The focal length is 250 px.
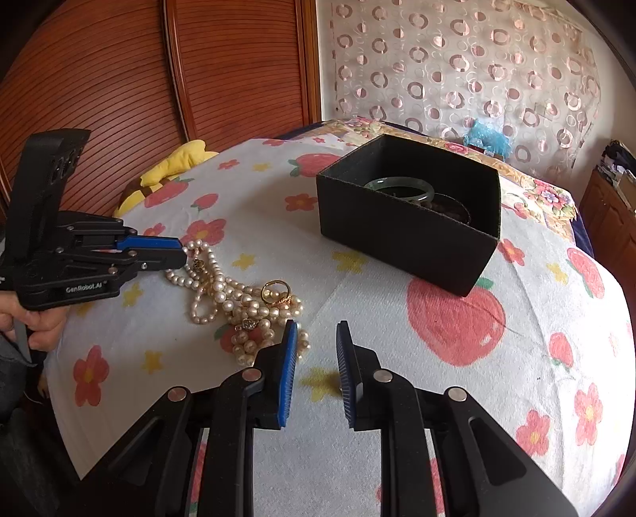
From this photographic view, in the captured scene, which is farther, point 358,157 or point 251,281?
point 358,157

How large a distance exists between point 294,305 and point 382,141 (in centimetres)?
18.9

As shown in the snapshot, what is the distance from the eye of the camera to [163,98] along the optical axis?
0.568 m

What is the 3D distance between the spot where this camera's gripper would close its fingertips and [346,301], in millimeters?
38

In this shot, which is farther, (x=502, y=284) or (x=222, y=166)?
(x=222, y=166)

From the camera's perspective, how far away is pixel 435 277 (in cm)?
15.6

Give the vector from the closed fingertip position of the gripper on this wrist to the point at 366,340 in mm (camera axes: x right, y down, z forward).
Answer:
(28, 6, 10)

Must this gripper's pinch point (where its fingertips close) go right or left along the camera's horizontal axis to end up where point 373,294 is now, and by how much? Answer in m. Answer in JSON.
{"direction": "right", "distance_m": 0.037}

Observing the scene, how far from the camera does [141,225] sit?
24.6 centimetres

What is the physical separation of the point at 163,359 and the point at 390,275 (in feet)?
0.558

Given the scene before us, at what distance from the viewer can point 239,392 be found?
0.068 metres

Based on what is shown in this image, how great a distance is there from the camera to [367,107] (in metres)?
1.767

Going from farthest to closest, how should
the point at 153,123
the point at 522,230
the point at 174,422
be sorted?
the point at 153,123 → the point at 522,230 → the point at 174,422

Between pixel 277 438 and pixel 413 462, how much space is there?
0.085 meters

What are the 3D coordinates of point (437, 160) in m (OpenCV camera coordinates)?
(0.120, -0.108, 0.207)

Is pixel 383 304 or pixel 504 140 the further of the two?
pixel 504 140

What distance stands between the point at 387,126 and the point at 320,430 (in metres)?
1.460

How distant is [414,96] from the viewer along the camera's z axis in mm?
1477

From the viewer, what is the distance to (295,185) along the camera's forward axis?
0.268 m

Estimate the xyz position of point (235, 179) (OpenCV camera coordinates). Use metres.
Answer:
(-0.106, -0.116, 0.293)

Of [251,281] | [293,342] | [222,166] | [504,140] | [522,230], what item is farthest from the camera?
[504,140]

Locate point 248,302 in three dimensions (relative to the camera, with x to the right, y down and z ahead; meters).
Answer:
(-0.045, 0.023, 0.156)

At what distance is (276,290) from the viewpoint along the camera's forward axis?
0.168 m

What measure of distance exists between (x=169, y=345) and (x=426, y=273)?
185 mm

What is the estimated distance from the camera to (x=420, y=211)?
5.17 inches

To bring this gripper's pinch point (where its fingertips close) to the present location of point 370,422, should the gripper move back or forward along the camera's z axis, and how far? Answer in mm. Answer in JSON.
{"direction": "back", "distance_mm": 63}

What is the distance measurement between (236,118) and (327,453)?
3.579 feet
